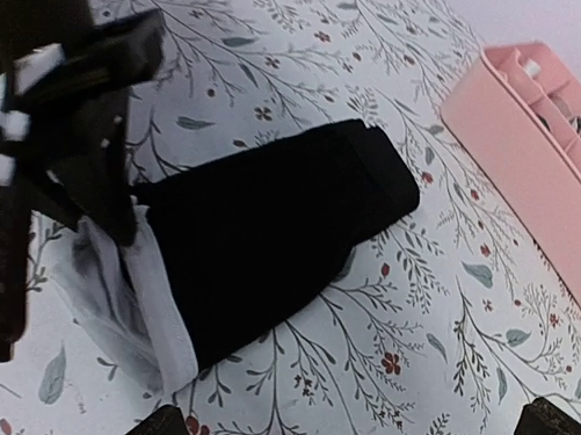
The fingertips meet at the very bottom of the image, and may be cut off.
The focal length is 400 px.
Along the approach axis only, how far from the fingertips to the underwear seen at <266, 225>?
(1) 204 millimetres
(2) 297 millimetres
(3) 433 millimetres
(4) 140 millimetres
4
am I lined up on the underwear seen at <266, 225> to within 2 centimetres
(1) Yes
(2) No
2
